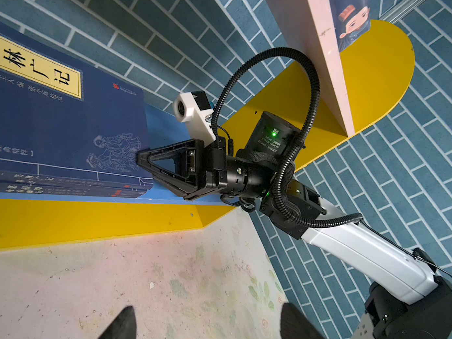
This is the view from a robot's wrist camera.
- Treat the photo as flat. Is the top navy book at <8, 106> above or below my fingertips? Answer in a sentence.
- The top navy book at <8, 106> appears above the fingertips in the photo.
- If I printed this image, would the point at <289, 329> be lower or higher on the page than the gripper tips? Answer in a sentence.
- In the image, the point at <289, 329> appears lower than the gripper tips.
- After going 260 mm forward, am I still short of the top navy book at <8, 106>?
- No.
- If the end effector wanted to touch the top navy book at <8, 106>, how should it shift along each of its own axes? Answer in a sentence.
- It's 6.3 in to the left, 2.5 in up and 5.1 in forward in the gripper's frame.
